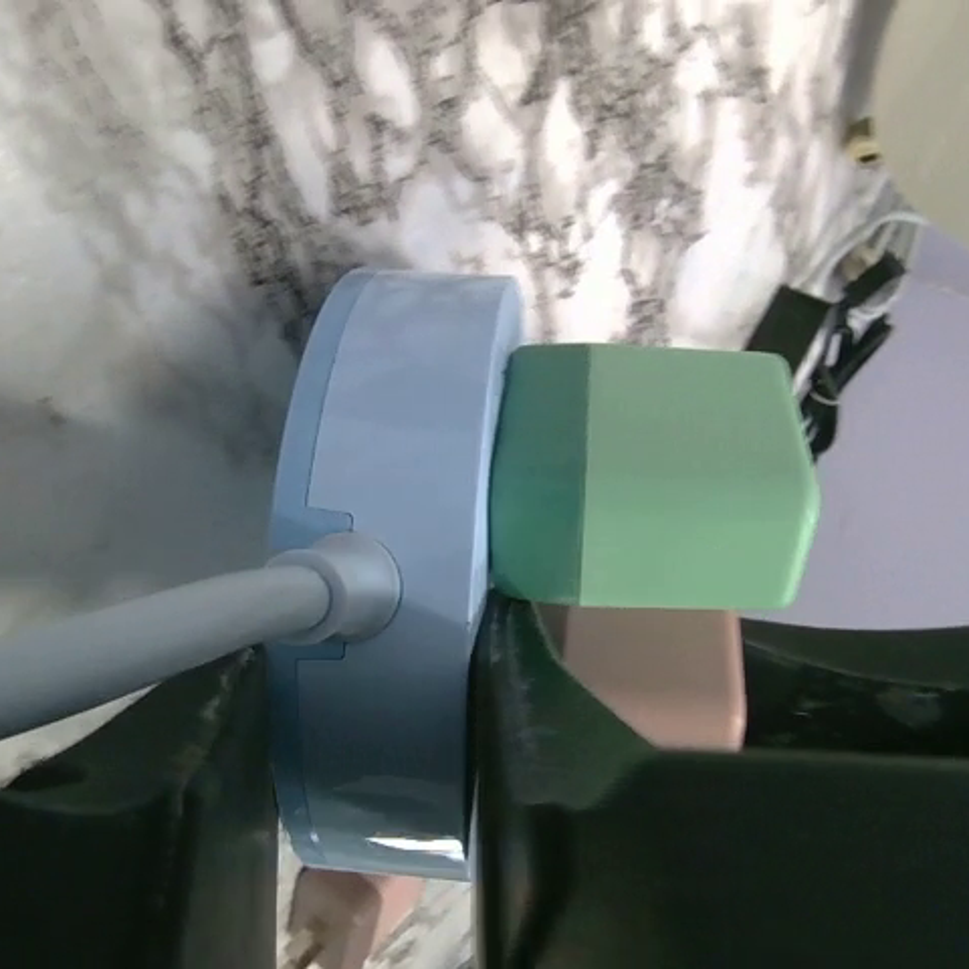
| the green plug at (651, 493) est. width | 5 cm |
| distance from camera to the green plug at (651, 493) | 12 cm |
